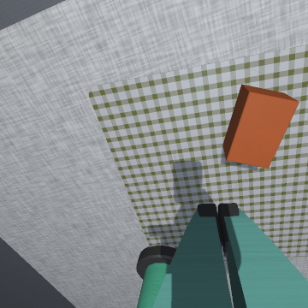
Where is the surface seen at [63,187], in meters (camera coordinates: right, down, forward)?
(-0.127, 0.049, 0.317)

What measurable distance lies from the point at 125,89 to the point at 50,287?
248.0 centimetres

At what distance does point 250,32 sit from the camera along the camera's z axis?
0.174 meters

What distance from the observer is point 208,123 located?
0.223 metres

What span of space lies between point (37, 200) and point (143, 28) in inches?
11.49

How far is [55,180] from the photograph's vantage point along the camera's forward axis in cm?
31.2

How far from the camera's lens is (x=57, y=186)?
1.042 ft

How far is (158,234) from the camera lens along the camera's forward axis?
330mm

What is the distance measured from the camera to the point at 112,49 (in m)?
0.209

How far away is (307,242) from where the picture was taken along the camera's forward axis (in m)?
0.280

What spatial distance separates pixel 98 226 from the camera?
34.7cm

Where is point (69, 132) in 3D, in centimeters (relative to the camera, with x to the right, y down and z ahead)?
(-10.2, -2.7, 26.8)

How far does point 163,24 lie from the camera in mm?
189

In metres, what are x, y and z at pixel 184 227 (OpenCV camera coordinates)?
(0.050, 0.116, 0.312)
